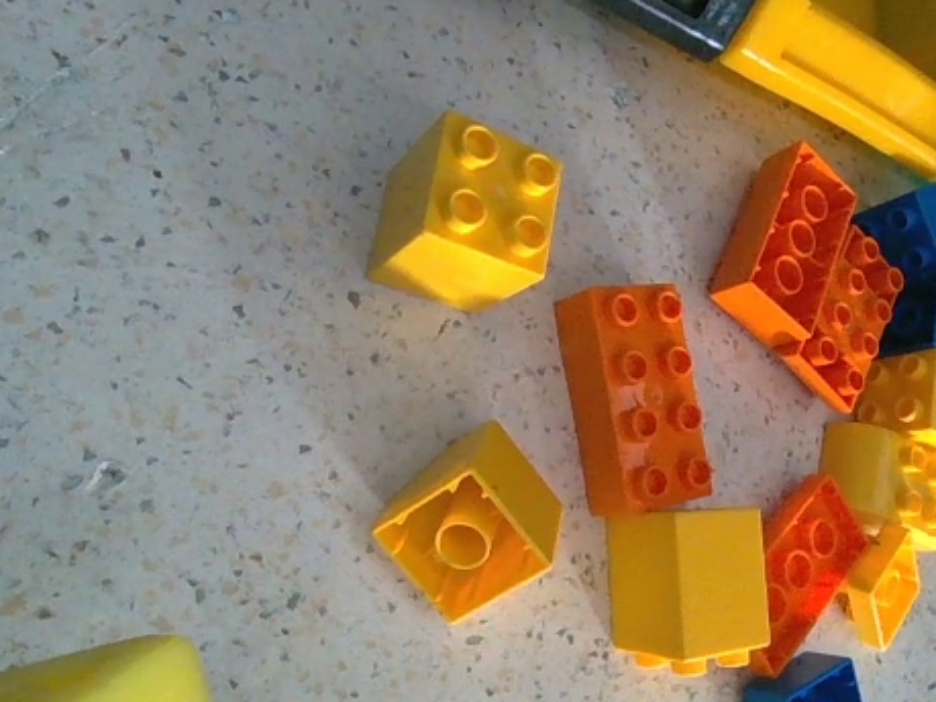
> After turning the picture upside down, would the long orange lego at (637, 396) end up nearer the bottom edge than the yellow lego at (688, 584)?
Yes
> Sweeping your gaze down the frame from its upper edge, which would you notice first, the long orange lego at (637, 396) or the yellow lego at (688, 584)?
The long orange lego
